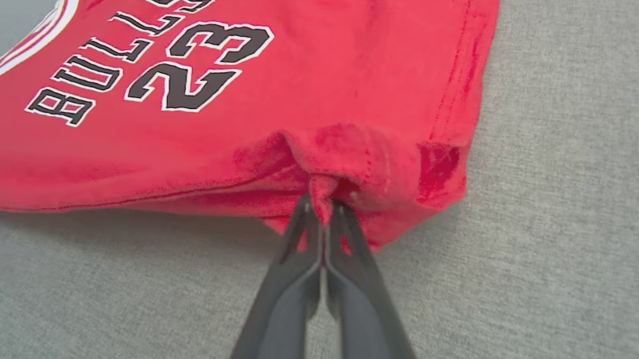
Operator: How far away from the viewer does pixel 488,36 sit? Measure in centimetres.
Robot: 20.8
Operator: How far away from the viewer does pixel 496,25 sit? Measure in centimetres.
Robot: 22.2
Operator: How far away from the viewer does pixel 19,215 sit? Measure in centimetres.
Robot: 22.9
